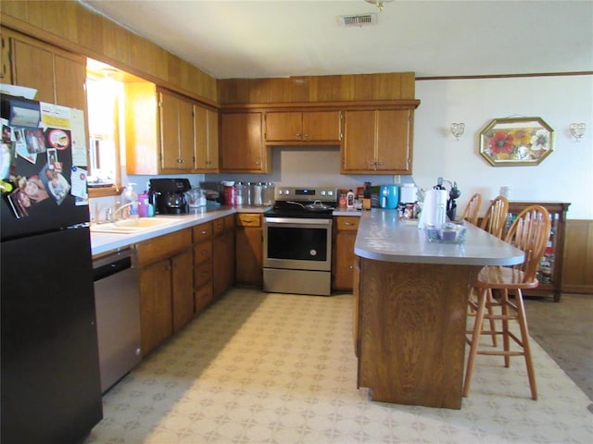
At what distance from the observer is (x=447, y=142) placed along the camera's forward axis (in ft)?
14.5

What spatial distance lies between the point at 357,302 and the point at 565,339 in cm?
193

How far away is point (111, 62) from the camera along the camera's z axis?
2662mm

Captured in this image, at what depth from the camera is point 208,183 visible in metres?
4.86

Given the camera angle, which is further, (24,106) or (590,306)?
(590,306)

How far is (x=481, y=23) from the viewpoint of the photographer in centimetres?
283

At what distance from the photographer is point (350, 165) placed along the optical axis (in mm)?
4289

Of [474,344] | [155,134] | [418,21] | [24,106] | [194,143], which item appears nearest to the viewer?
[24,106]

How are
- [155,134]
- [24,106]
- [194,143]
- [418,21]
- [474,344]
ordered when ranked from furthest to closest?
[194,143], [155,134], [418,21], [474,344], [24,106]

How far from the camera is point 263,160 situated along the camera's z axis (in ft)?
14.7

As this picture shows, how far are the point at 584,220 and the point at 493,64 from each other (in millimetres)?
1906

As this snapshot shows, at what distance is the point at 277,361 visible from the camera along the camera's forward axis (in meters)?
2.71

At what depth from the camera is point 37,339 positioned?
1.53 meters

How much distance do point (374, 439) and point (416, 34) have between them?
2.82m

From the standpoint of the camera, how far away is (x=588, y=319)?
3500 mm

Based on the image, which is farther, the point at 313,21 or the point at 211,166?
the point at 211,166

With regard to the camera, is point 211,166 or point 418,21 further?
point 211,166

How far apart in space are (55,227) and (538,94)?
15.3 ft

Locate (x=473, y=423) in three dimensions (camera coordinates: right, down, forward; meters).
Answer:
(0.93, 1.06, 2.05)

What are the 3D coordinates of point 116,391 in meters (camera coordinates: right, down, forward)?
(-1.07, 1.01, 2.32)

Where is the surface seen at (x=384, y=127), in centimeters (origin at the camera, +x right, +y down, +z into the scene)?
(95, -102, 418)

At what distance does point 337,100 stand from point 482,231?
2206 mm

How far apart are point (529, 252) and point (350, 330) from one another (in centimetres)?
147
